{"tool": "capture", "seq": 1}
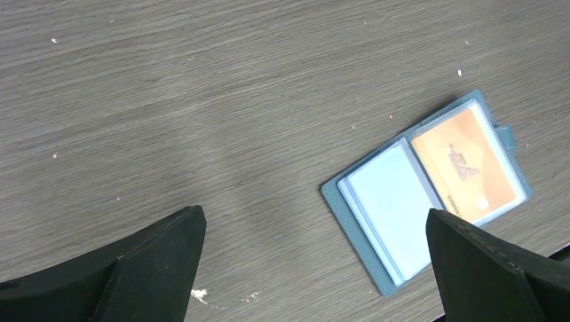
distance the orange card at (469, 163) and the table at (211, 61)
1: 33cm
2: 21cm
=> 2
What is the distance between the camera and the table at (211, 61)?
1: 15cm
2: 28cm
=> 2
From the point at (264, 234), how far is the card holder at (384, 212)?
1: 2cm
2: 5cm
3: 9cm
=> 3
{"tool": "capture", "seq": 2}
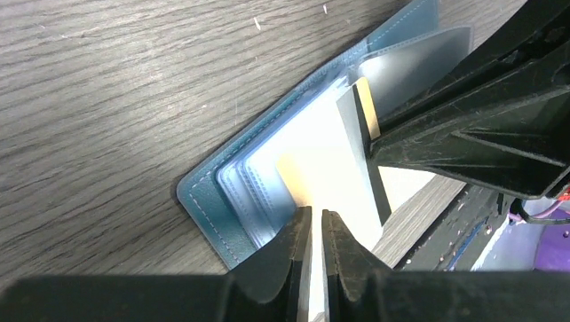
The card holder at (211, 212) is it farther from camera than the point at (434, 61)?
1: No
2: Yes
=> 1
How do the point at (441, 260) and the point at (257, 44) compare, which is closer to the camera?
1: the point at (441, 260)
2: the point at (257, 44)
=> 2
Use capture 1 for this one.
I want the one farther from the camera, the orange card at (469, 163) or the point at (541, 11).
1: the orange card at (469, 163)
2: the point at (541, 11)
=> 2
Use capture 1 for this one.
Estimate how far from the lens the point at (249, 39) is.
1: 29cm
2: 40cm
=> 1
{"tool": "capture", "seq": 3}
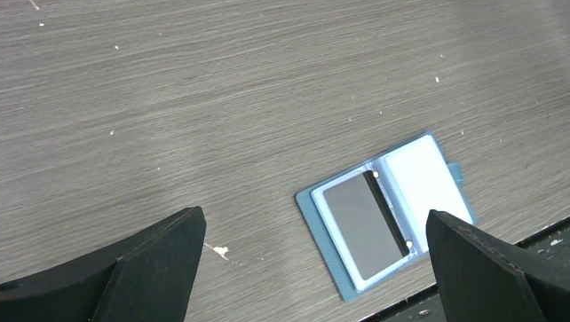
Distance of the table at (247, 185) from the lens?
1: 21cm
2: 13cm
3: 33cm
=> 3
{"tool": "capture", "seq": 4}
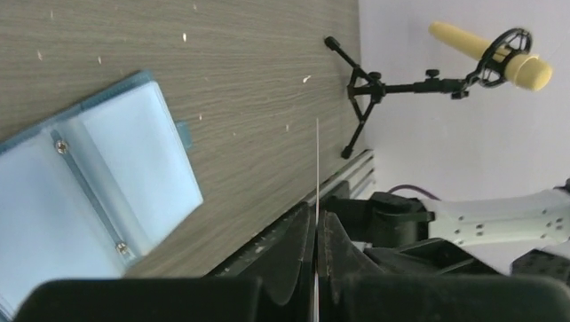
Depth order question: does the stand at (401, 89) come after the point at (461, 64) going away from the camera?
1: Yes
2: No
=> 2
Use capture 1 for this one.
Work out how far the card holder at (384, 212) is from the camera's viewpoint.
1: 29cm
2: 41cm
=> 1
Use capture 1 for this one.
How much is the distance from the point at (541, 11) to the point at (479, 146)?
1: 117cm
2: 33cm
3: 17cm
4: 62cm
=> 3
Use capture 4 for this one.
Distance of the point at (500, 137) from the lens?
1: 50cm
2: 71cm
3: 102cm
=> 2
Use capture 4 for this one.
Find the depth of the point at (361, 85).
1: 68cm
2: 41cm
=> 1
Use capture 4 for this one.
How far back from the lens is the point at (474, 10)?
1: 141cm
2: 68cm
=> 2
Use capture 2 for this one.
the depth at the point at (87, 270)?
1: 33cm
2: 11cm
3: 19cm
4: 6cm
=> 2
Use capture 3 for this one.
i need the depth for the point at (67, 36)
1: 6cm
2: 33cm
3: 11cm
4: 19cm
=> 2
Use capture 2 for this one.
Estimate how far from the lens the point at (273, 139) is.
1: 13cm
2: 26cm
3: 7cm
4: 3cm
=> 1
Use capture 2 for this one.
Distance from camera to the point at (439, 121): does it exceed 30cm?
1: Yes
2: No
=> 2
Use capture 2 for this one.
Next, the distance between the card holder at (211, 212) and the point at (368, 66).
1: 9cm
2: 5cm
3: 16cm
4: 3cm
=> 1
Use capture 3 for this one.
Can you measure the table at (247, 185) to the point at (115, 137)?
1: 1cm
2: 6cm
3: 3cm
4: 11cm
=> 4
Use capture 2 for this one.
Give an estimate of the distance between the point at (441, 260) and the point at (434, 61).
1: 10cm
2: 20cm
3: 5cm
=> 2
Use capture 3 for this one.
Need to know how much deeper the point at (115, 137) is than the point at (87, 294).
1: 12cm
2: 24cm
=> 2
